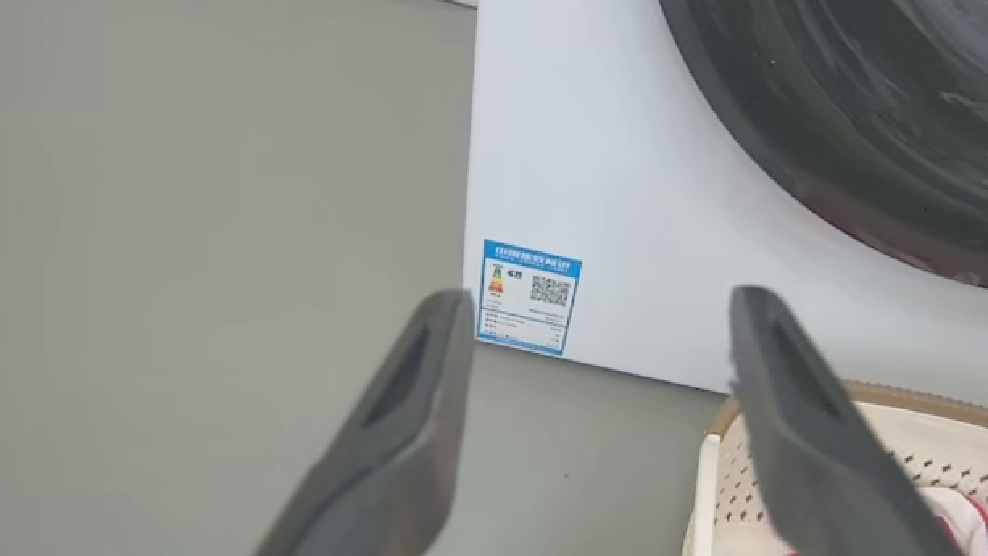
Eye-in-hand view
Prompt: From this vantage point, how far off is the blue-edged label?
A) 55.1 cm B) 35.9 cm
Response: A) 55.1 cm

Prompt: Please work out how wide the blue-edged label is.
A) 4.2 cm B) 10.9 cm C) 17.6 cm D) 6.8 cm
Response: D) 6.8 cm

